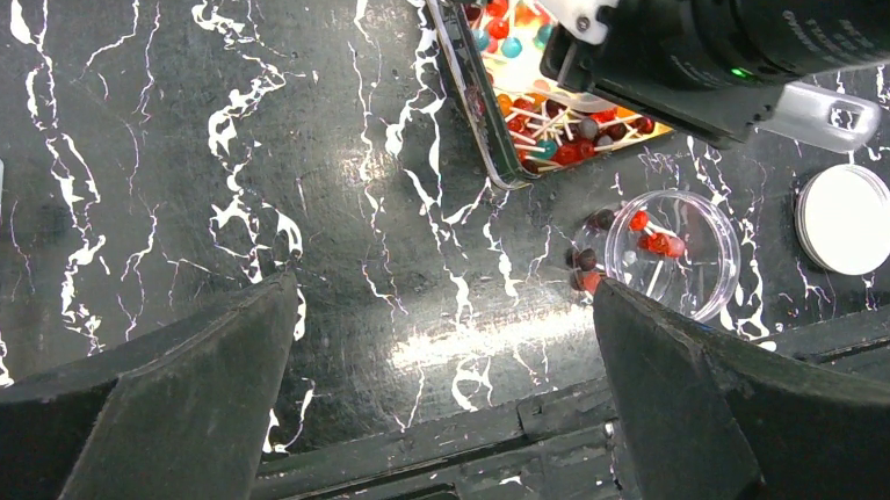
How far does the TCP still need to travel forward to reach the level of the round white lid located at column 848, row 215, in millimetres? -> About 172 mm
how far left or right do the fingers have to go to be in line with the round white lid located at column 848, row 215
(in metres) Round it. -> Right: 0.31 m
